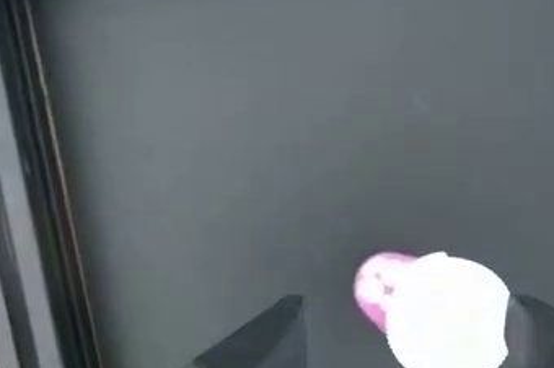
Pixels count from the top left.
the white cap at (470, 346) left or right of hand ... Right.
